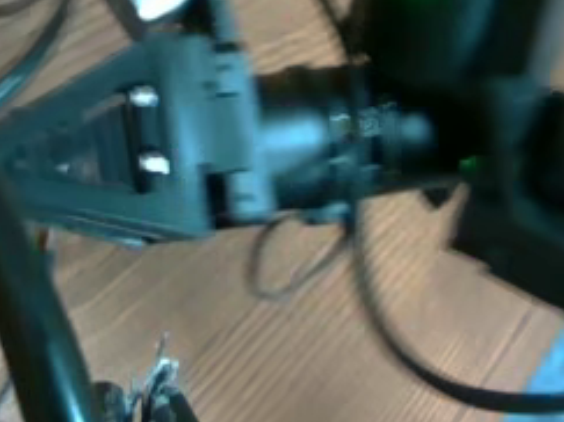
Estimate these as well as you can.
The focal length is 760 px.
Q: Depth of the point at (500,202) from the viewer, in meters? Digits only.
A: 0.28
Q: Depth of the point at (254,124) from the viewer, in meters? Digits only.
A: 0.26
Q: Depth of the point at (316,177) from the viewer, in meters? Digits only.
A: 0.29
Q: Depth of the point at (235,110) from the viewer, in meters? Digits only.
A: 0.26
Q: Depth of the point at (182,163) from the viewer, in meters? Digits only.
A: 0.23
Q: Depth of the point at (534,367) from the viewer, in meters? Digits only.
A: 0.85
